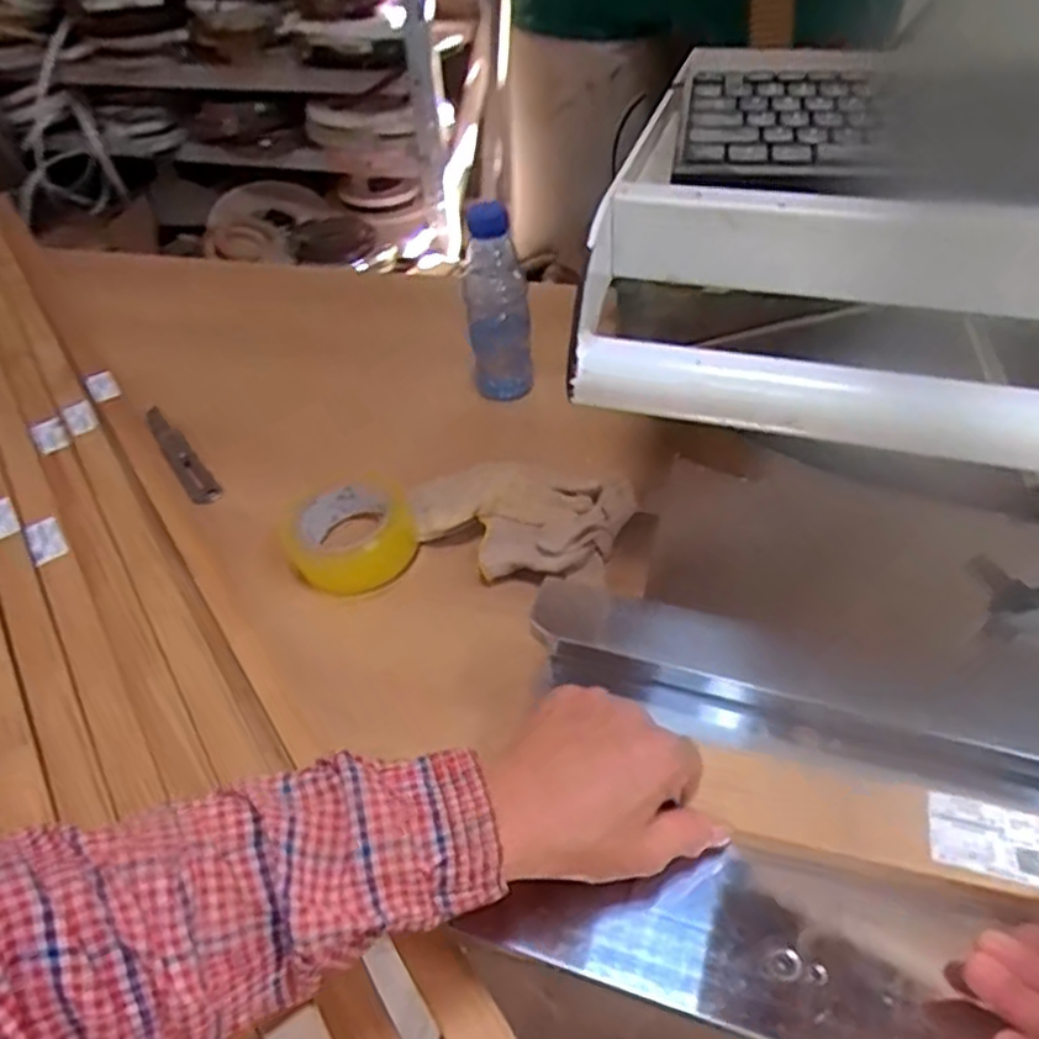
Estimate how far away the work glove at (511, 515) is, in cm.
72.5
